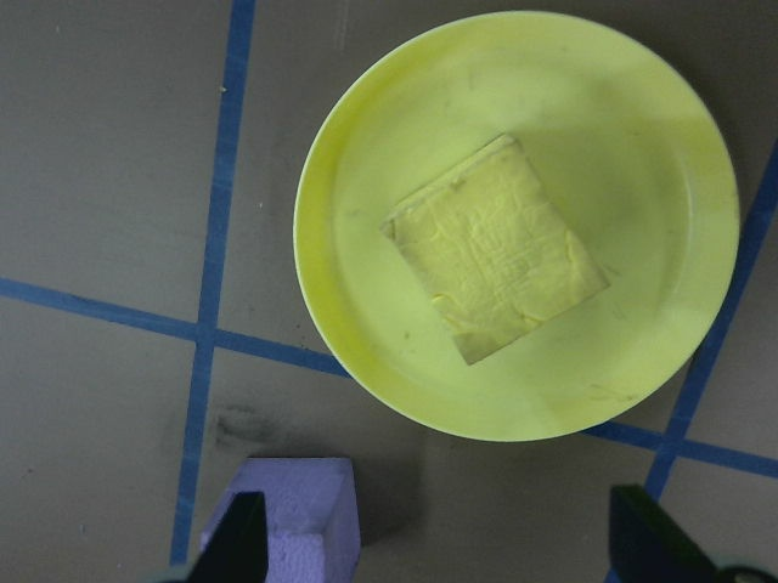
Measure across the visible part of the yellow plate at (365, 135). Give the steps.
True span: about 18.4 cm
Edges: (294, 227), (738, 227)
Span in the image = 738 - 294 = 444 px
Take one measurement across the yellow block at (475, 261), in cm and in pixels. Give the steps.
True span: about 5.3 cm
Edges: (429, 292), (557, 209)
Span in the image = sqrt((557 - 429)^2 + (292 - 209)^2) = 153 px
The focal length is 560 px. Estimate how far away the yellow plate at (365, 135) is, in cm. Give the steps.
Depth = focal length * true span / span in the image = 560 * 18.4 / 444 = 23.2 cm
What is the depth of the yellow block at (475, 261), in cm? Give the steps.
Depth = focal length * true span / span in the image = 560 * 5.3 / 153 = 19.4 cm
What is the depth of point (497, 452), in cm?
28.6
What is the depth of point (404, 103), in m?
0.240
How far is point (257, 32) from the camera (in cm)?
24.2
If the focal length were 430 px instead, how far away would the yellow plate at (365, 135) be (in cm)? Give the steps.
Depth = focal length * true span / span in the image = 430 * 18.4 / 444 = 17.8 cm
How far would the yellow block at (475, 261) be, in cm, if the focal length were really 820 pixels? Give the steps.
Depth = focal length * true span / span in the image = 820 * 5.3 / 153 = 28.4 cm
